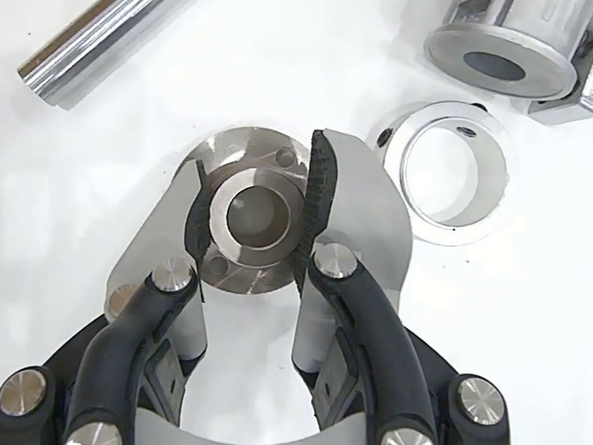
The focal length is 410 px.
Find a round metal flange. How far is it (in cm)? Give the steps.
Location: (491, 148)
Edge pixels: (425, 106), (483, 235)
Span in pixels = sqrt((483 - 425)^2 + (235 - 106)^2) = 141 px
Actual span: about 5.0 cm
Depth = focal length * actual span / span in pixels = 410 * 5.0 / 141 = 14.5 cm
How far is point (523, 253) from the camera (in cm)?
15.3
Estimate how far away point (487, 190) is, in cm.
15.0
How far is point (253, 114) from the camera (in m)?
0.14
